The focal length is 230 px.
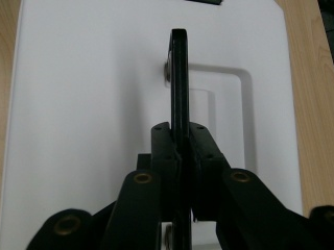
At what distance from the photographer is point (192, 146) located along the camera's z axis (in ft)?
0.280

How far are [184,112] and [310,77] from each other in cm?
34.3

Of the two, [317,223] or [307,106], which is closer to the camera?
[317,223]

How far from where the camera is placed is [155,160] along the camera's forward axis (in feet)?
0.250

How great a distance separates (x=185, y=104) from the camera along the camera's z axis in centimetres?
9.5

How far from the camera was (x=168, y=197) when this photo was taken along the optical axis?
7.6 cm

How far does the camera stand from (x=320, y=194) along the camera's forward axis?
32.9 centimetres

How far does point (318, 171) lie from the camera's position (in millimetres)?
334

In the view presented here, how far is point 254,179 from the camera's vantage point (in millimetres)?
70

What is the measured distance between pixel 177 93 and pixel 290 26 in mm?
354

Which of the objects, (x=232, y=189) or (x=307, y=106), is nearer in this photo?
(x=232, y=189)

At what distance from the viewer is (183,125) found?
0.307 ft

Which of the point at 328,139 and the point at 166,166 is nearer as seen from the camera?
the point at 166,166

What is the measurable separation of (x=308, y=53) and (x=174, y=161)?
0.379m

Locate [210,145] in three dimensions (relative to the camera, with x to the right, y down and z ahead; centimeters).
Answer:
(1.6, 0.8, 8.5)

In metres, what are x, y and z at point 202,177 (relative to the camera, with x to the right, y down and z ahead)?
(0.012, 0.017, 0.075)

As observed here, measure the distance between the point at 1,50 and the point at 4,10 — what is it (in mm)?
49
